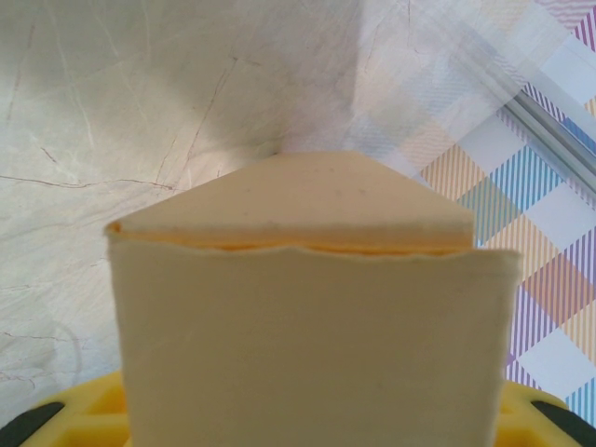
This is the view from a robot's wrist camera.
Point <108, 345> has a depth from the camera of 10 in.
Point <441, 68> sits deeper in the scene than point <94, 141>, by 5 in.
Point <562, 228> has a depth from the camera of 24 in.
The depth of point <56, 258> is 5 in.
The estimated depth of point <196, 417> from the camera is 2 in.
